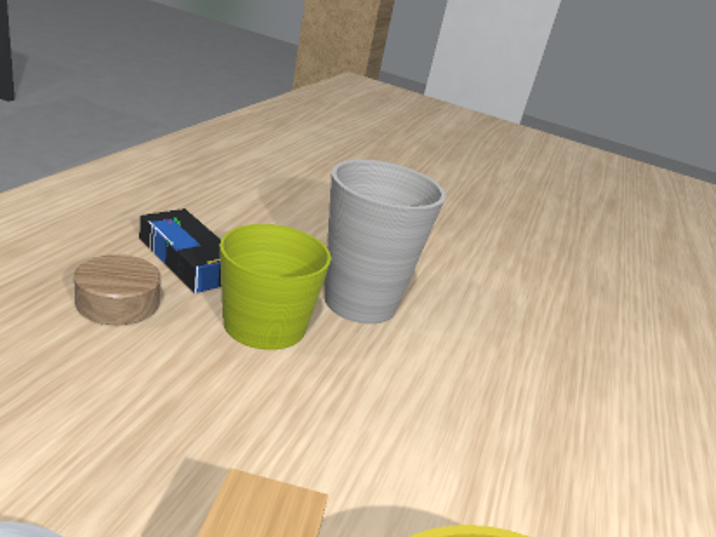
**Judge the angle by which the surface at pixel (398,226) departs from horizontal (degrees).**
83°

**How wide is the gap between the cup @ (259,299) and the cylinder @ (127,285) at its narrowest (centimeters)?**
3.7 centimetres

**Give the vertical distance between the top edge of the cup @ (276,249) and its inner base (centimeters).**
4.9 centimetres

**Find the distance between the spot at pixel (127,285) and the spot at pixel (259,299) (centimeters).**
8.2 centimetres

